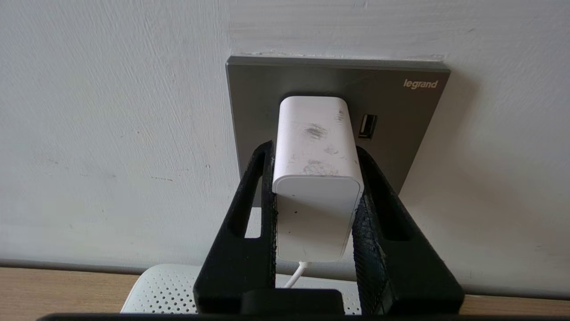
**Question:** Should a person facing the camera turn right to look at the wall socket?
**Answer:** no

**Question:** Which way would a fan aimed from the wall socket at the adapter push the air, left or right as seen by the camera?
**Answer:** left

